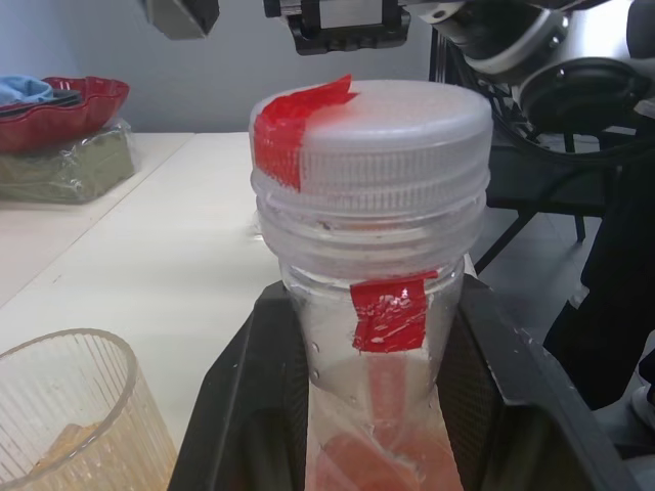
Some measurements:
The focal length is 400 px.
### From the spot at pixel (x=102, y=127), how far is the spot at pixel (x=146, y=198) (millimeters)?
116 millimetres.

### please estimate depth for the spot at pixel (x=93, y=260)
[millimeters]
379 millimetres.

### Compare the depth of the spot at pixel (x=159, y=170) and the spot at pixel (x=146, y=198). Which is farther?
The spot at pixel (x=159, y=170).

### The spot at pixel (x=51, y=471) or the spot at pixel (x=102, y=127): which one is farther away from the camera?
The spot at pixel (x=102, y=127).

